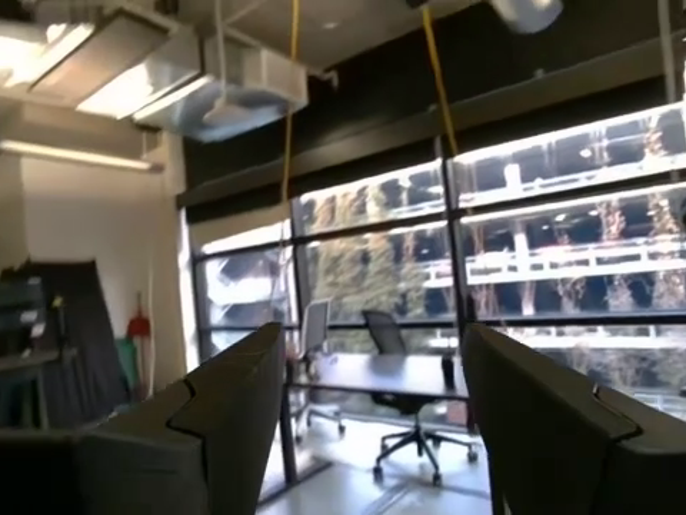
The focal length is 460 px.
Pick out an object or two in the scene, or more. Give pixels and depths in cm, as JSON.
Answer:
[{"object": "stand", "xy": [409, 375], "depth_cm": 238.3}]

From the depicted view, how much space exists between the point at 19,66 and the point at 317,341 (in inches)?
110.36

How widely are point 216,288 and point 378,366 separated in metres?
3.019

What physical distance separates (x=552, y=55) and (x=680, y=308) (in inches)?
73.32

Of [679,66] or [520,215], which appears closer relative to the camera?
[679,66]

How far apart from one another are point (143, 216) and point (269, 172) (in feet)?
5.370

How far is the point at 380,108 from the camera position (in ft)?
12.817

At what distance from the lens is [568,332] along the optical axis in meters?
3.337

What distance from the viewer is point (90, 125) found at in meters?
4.147

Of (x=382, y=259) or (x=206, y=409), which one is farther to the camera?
(x=382, y=259)

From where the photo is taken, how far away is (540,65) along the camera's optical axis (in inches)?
127.16

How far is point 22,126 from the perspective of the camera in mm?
3699

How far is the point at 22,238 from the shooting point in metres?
4.224

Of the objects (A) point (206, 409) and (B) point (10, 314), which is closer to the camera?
(A) point (206, 409)

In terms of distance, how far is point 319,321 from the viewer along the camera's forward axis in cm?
380.4

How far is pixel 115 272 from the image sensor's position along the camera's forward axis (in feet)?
15.832

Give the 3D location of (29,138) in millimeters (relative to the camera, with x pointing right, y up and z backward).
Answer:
(-2607, 992, -3742)

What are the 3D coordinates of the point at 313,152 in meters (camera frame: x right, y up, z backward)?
(-0.275, 0.970, -4.283)
